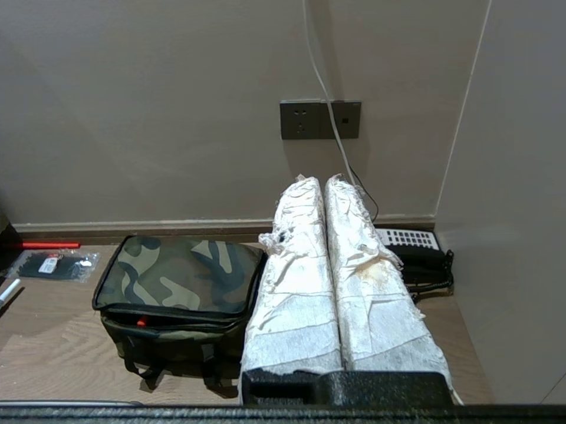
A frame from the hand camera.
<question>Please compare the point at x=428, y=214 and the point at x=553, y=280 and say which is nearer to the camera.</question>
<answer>point at x=553, y=280</answer>
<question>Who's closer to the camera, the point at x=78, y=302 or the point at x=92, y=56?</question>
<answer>point at x=92, y=56</answer>
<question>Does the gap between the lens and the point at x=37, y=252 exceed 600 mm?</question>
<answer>Yes.</answer>
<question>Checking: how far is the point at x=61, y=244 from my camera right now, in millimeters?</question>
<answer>1088</answer>
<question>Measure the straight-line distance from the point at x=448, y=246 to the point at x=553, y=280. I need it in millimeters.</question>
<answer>400</answer>
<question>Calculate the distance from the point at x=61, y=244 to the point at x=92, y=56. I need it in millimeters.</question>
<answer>576</answer>
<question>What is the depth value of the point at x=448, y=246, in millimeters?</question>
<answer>937</answer>
